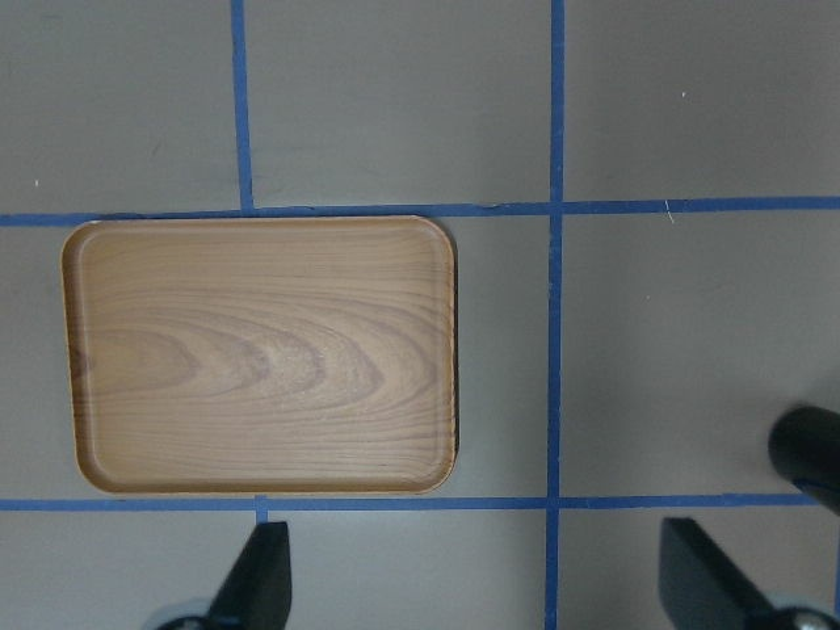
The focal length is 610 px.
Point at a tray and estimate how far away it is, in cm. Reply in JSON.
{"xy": [255, 355], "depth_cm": 49.5}
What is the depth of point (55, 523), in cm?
51.7
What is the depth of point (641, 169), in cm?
47.2
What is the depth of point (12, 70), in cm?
47.3
